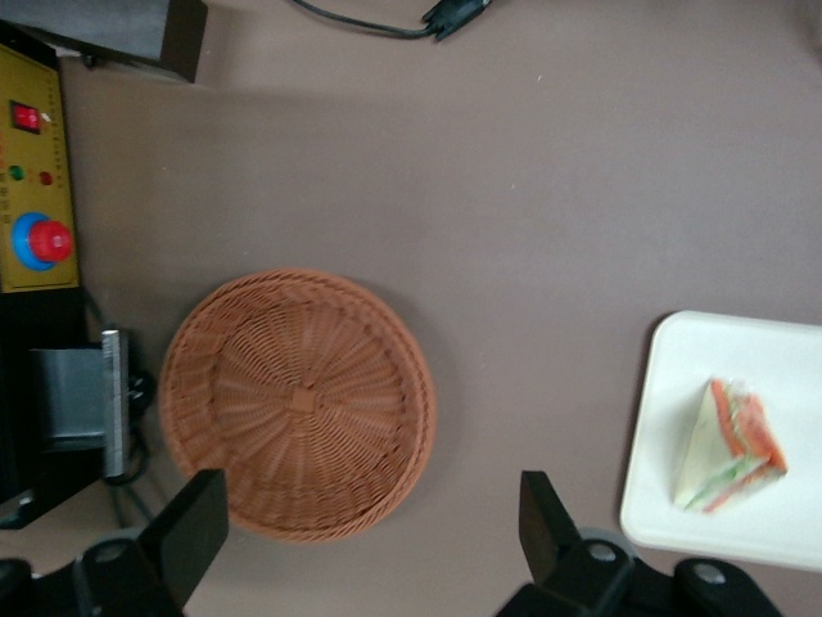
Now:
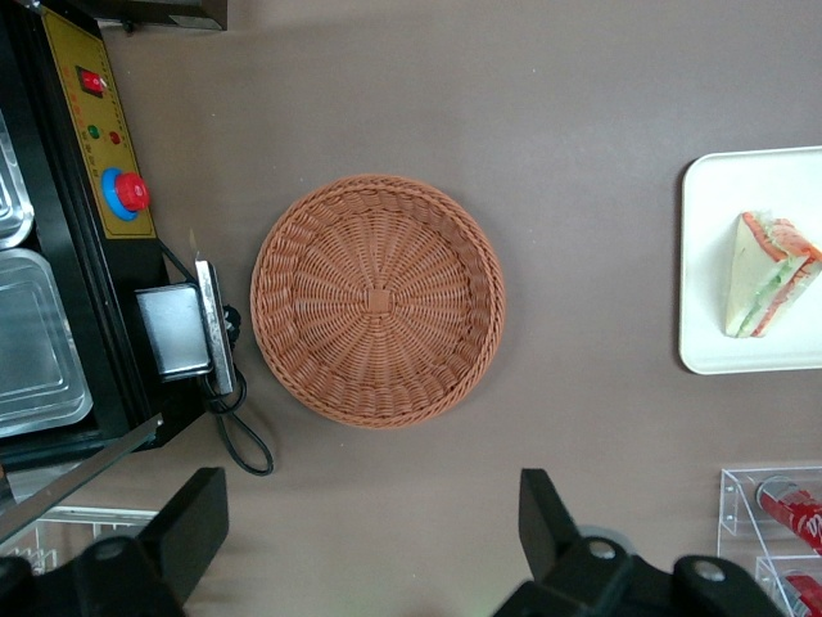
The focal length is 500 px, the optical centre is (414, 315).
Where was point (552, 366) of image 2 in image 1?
[481, 502]
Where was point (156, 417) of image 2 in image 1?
[23, 494]
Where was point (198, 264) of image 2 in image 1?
[107, 333]
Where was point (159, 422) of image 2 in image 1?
[26, 500]
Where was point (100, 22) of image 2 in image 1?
[60, 51]
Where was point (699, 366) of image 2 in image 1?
[640, 533]
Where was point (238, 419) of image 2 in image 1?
[134, 493]
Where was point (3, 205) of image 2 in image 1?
out of view
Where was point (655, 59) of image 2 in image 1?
[644, 200]
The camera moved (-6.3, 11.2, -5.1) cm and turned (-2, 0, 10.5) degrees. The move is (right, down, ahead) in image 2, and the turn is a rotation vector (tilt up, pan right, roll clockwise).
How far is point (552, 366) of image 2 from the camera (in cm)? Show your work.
Same point in image 1: (481, 502)
Lens distortion: small
Corrected for the turn = (481, 502) rotated by (2, 0, -10.5) degrees = (511, 467)
Disparity in y = 467 - 366 = 101 px
Pixels from centre = 467 - 315 = 152 px
Depth = (focal length * move down - pixels from centre * move ahead) / disparity = (500 * 11.2 - 152 * (-5.1)) / 101 = (5600 - (-775.2)) / 101 = 6375.2 / 101 = 63.1 cm
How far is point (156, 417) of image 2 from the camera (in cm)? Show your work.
Same point in image 1: (23, 494)
Lens distortion: small
Corrected for the turn = (23, 494) rotated by (2, 0, -10.5) degrees = (66, 542)
Disparity in y = 542 - 417 = 125 px
Pixels from centre = 542 - 315 = 227 px
Depth = (focal length * move down - pixels from centre * move ahead) / disparity = (500 * 11.2 - 227 * (-5.1)) / 125 = (5600 - (-1157.7)) / 125 = 6757.7 / 125 = 54.1 cm
